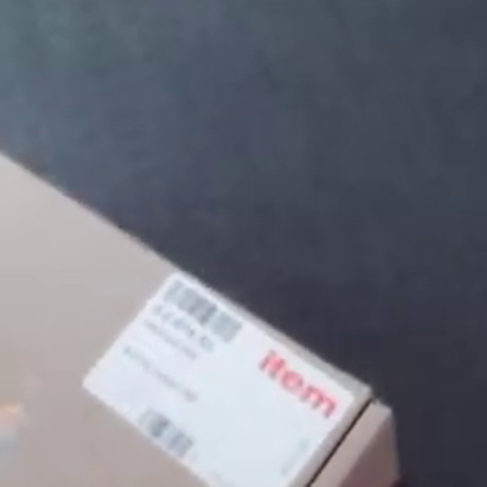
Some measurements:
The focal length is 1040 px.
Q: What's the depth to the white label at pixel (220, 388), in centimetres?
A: Close to 29.2 cm.
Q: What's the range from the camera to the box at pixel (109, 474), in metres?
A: 0.288 m.
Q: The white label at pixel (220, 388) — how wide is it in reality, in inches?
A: It's about 1.8 in across.
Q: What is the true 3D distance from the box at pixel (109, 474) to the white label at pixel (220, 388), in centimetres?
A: Approximately 4.0 cm.
